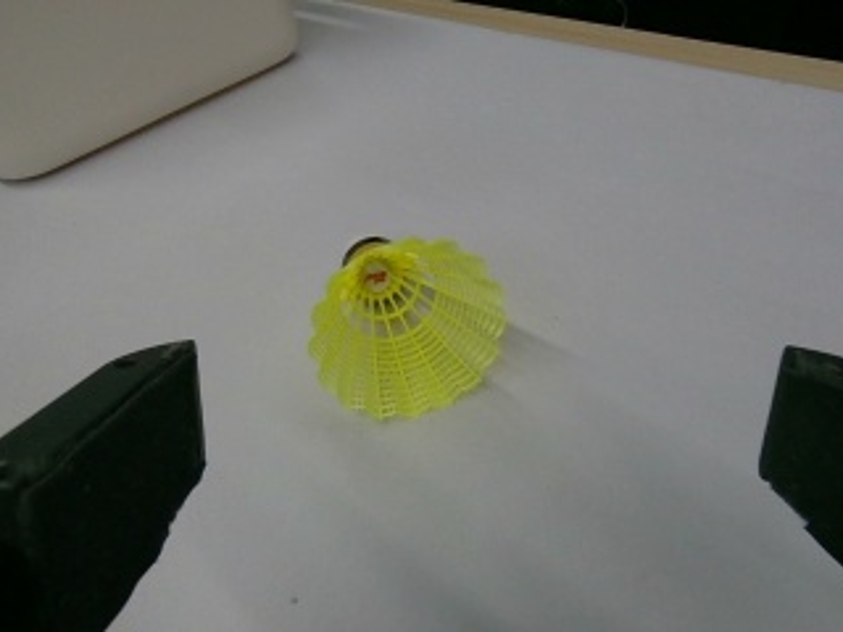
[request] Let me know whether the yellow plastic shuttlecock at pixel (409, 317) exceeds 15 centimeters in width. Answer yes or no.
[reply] no
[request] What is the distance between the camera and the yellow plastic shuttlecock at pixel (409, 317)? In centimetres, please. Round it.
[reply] 22 centimeters
